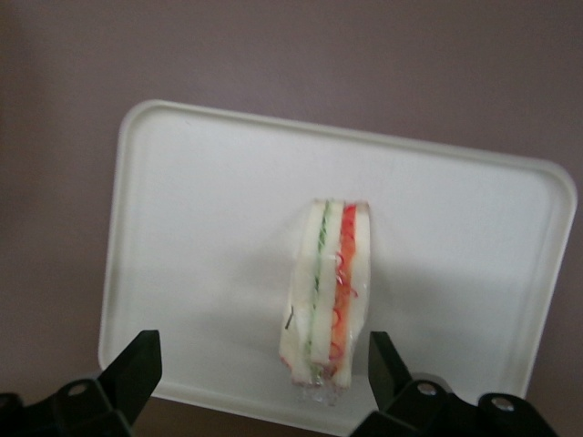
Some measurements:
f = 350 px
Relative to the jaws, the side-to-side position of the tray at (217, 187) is 54 mm to the left.
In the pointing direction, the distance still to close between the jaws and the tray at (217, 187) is 156 mm.
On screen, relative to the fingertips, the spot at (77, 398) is lower.
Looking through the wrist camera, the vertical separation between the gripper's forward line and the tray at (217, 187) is 59 mm up.
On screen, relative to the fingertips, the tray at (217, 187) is higher.
